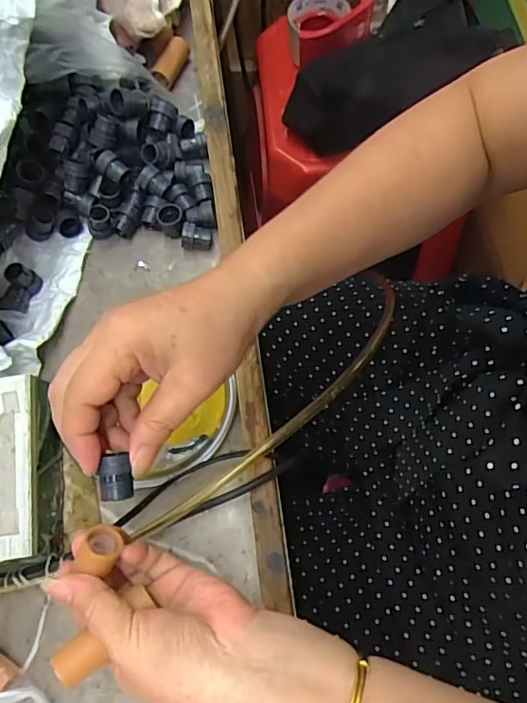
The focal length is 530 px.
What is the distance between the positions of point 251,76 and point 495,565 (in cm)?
91.3

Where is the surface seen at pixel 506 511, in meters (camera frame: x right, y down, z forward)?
(0.147, 0.097, 0.311)

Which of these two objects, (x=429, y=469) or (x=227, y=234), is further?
(x=227, y=234)

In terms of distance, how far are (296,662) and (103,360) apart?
175 millimetres

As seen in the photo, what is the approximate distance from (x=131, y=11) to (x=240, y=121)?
617 millimetres

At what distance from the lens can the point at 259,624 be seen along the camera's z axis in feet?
0.874

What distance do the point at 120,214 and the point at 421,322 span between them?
0.281m

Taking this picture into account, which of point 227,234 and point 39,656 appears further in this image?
point 227,234

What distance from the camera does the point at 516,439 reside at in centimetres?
28.4

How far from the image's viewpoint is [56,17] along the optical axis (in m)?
0.462

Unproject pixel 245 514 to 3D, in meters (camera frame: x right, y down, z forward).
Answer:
(-0.012, 0.119, 0.381)

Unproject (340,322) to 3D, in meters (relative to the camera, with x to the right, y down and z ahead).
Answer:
(0.074, -0.026, 0.507)

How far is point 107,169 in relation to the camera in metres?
0.451

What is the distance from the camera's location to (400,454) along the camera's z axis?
44.8 centimetres

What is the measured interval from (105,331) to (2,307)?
0.654 feet

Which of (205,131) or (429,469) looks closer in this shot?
(429,469)

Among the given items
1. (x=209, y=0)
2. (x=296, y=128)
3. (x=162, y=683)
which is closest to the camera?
(x=162, y=683)

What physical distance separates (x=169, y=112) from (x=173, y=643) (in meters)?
0.410

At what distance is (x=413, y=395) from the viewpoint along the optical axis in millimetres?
442

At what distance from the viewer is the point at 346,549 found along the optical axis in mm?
463

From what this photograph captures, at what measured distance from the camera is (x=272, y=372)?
529mm

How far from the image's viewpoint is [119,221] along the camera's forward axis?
0.452 meters

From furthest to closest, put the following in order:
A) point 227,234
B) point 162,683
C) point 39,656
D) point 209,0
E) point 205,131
point 209,0 > point 205,131 > point 227,234 > point 39,656 > point 162,683
